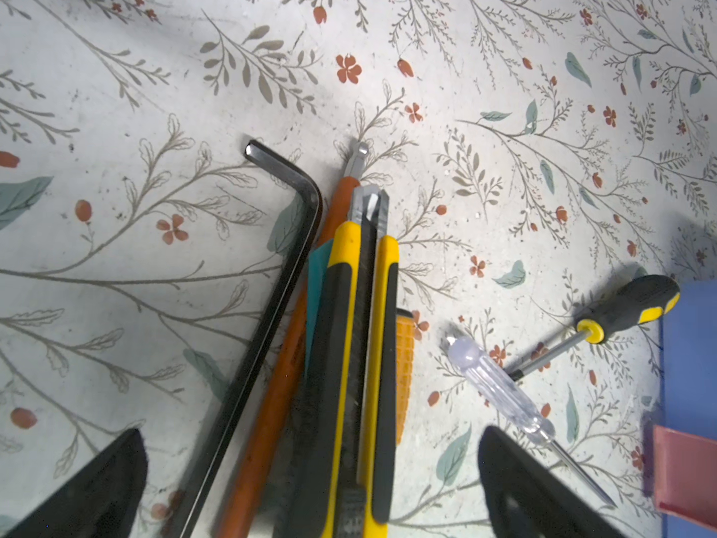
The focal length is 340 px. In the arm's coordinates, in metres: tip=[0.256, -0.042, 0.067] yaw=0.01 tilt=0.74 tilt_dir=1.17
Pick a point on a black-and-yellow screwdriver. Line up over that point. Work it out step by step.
Black-and-yellow screwdriver: pixel (646, 297)
Where the gripper would land: (265, 408)
Gap right in the image ≈ 0.249 m
Gap up in the image ≈ 0.047 m
Image right, in the arm's axes = (cos(yaw), sin(yaw)) = (cos(0.01), sin(0.01)) = (1.000, 0.010)
Image up, in the arm's axes = (-sin(yaw), cos(yaw)) = (-0.010, 1.000)
Move = gap right · image right + gap up · image up = 0.249 · (1.000, 0.010) + 0.047 · (-0.010, 1.000) = (0.249, 0.049) m
Target = tip + move = (0.256, -0.042) + (0.249, 0.049) = (0.505, 0.007) m
Distance to move = √(0.249² + 0.049²) = 0.254 m
Already lined up (within 0.02 m)? 0.254 ≥ 0.02, so no
